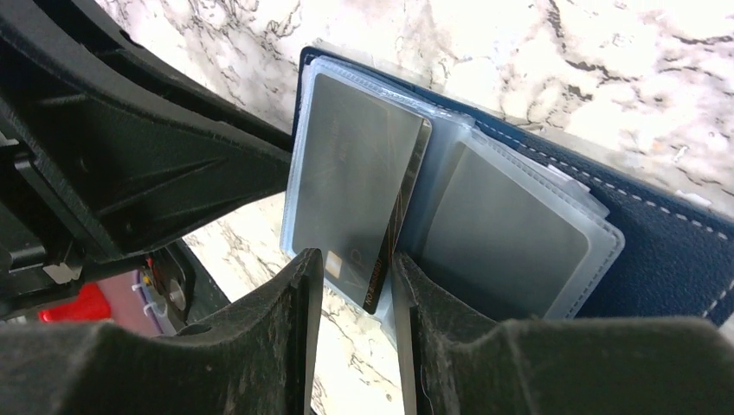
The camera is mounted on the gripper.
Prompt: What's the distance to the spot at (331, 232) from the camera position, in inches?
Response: approximately 6.3 inches

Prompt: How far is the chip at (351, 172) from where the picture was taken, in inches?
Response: approximately 5.7 inches

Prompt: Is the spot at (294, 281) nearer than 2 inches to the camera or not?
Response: no

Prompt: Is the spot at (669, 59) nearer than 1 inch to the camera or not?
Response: no

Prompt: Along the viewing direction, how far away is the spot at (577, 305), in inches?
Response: approximately 4.0 inches

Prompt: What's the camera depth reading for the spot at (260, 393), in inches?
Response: approximately 2.7 inches

